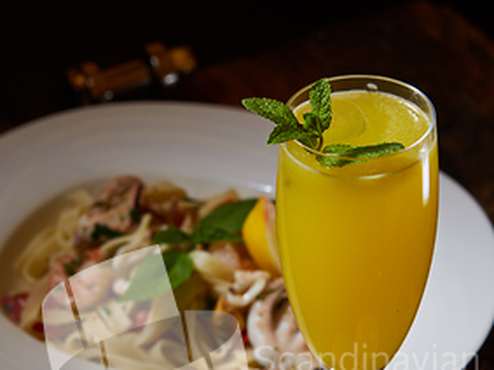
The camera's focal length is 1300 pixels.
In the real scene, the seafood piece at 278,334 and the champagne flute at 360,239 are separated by 19.2 centimetres, point to point.
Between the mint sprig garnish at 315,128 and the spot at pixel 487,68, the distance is 41.0 centimetres.
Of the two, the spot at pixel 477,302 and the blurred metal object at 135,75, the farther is the blurred metal object at 135,75.
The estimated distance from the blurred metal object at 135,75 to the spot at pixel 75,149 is 8.2 centimetres.
